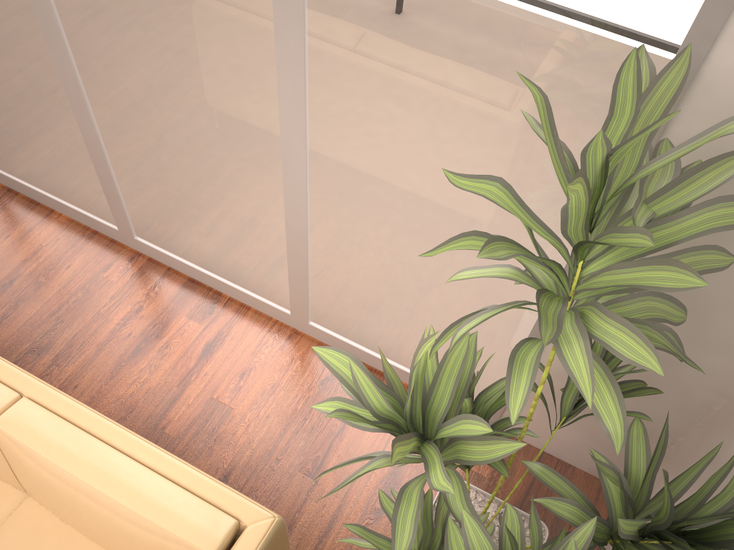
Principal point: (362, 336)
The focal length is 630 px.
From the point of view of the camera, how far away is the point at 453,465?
182 centimetres

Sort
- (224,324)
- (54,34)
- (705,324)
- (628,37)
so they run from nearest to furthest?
(628,37)
(705,324)
(54,34)
(224,324)

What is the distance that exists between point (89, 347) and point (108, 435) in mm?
1212

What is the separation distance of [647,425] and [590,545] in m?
0.92

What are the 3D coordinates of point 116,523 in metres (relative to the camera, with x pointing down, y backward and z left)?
(0.54, -1.81, 0.71)

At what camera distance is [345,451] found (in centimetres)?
278

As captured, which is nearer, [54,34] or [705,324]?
[705,324]

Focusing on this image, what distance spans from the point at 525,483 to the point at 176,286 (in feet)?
6.32

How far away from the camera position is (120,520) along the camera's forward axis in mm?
1795

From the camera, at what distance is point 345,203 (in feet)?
7.29

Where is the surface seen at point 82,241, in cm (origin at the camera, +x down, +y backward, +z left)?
(-50, -332, 147)

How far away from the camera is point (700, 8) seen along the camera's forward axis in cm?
126

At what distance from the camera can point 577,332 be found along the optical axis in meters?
1.20

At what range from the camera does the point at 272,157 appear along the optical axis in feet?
7.30

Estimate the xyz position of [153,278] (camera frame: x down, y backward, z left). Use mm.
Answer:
(-293, -3218, 1065)

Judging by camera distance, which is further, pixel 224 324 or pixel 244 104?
pixel 224 324

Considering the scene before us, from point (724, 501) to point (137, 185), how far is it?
2.52m

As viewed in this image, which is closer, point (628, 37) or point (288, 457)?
point (628, 37)

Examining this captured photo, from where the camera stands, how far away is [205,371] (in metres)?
2.95

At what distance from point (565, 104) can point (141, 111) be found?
1603mm

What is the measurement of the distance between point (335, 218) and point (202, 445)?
1.17m

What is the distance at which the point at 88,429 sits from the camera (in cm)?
192

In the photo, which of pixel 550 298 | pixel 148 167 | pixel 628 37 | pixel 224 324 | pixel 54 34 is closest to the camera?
pixel 550 298
